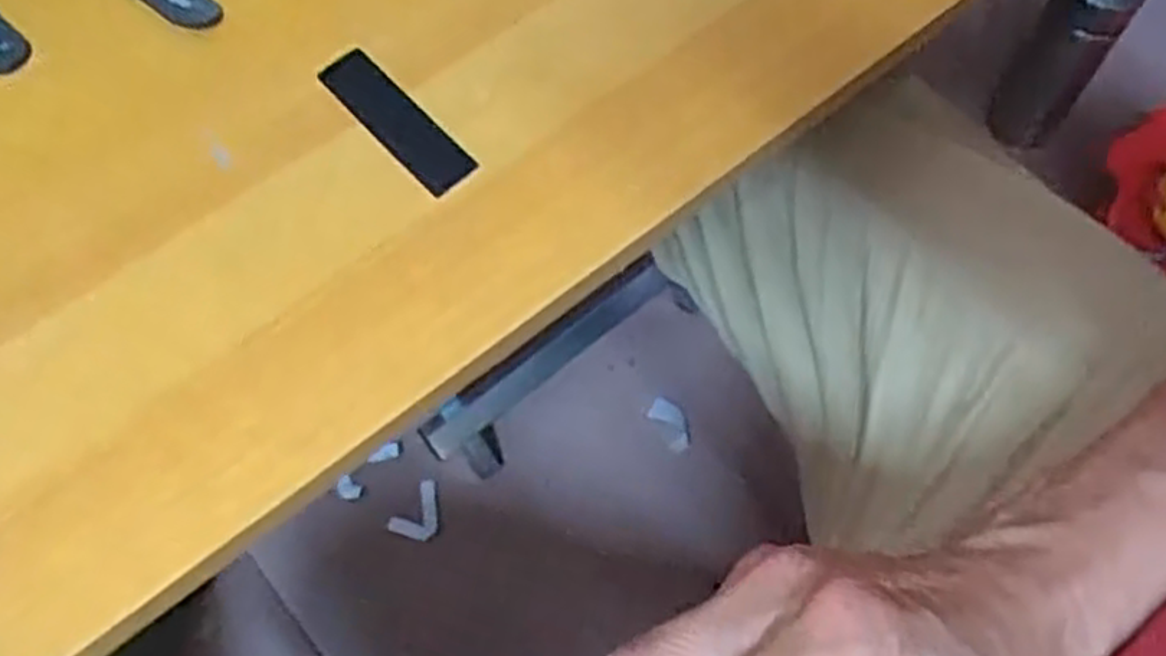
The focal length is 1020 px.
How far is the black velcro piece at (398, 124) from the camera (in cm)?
35.5
